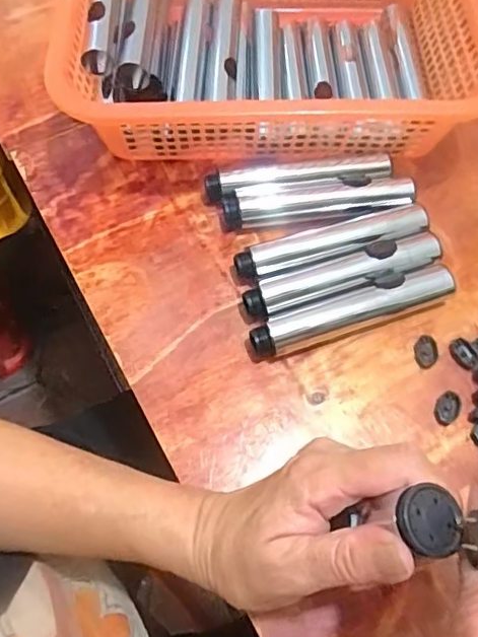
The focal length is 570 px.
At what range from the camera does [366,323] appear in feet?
1.33

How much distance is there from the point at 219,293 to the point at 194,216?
7.2 centimetres

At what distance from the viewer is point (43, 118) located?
490mm

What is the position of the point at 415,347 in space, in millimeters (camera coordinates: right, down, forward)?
(127, 20, 411)

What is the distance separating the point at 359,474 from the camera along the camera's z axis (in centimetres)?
24.5

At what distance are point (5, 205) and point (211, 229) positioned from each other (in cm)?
35.0

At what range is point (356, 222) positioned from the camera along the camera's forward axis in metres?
0.43

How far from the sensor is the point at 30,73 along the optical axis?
0.50 m

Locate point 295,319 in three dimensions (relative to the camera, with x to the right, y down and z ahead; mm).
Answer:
(39, -1, 395)

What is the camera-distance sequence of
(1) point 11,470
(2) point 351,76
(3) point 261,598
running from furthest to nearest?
(2) point 351,76, (1) point 11,470, (3) point 261,598

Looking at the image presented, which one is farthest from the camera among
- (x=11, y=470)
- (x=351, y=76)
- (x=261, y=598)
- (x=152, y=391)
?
(x=351, y=76)

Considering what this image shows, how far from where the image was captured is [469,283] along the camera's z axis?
434 mm

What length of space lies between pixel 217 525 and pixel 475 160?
14.71 inches

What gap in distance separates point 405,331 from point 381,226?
0.265 feet

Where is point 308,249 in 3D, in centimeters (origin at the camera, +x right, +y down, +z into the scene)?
(5.1, -5.3, 42.0)

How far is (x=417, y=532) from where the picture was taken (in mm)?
218

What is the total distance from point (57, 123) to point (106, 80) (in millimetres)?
69

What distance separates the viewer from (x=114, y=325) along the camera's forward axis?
414mm

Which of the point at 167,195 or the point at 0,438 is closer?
the point at 0,438

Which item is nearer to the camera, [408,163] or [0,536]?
[0,536]

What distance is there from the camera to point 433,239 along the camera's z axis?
1.384 ft

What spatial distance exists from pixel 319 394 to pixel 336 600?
123mm

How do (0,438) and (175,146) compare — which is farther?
(175,146)
